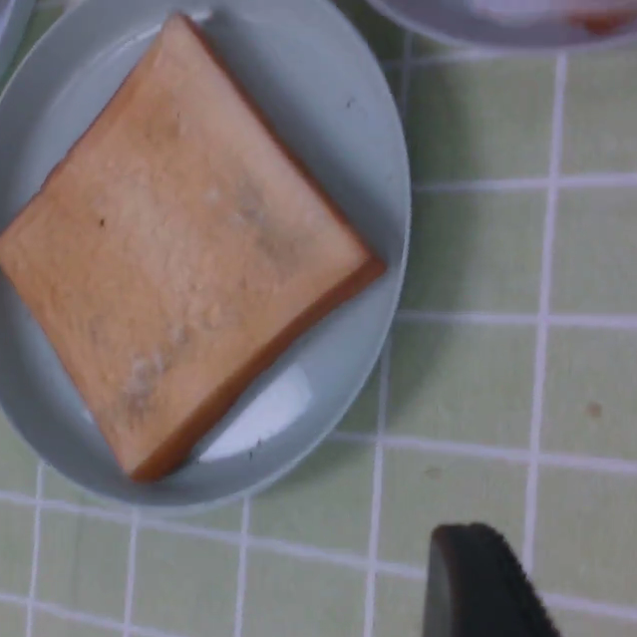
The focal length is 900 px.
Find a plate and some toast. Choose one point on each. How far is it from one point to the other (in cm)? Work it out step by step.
Plate: pixel (296, 56), depth ~ 31.0 cm
Toast: pixel (180, 252), depth ~ 31.6 cm
Difference in the image plane ~ 7.7 cm
Depth difference = 31.6 - 31.0 = 0.6 cm
Straight-line distance = sqrt(difference in the image plane**2 + depth difference**2) = sqrt(7.7**2 + 0.6**2) = 7.7 cm
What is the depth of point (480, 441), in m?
0.28
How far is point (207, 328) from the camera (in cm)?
30.8
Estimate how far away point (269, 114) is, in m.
0.32
